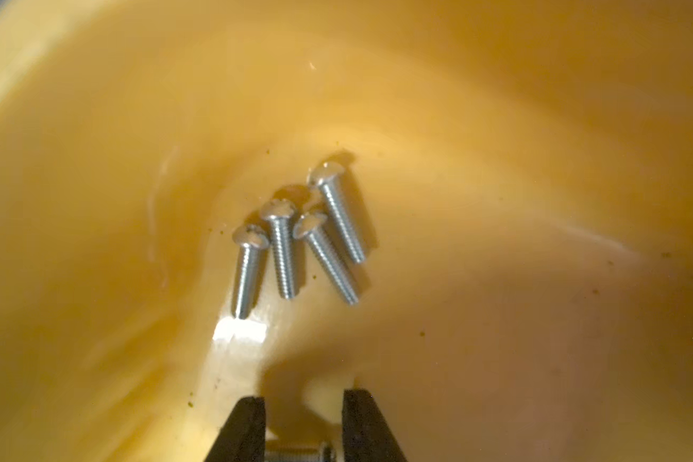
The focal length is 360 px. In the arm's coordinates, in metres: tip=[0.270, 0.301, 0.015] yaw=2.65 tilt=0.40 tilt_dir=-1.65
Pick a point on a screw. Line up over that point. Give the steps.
Screw: pixel (278, 211)
Where the gripper would land: (308, 417)
Error right in the picture ≈ -0.007 m
Error up in the picture ≈ 0.053 m
Picture right, in the arm's axes = (cos(yaw), sin(yaw)) = (cos(2.65), sin(2.65)) = (-0.882, 0.472)
Picture up, in the arm's axes = (-sin(yaw), cos(yaw)) = (-0.472, -0.882)
Move = error right * picture right + error up * picture up = -0.007 * (-0.882, 0.472) + 0.053 * (-0.472, -0.882) = (-0.019, -0.050) m
Goal = tip + move = (0.270, 0.301) + (-0.019, -0.050) = (0.251, 0.251) m
Length of the move = sqrt((-0.019)^2 + (-0.050)^2) = 0.053 m
Lined up already (within 0.02 m)? 0.053 >= 0.02, so no
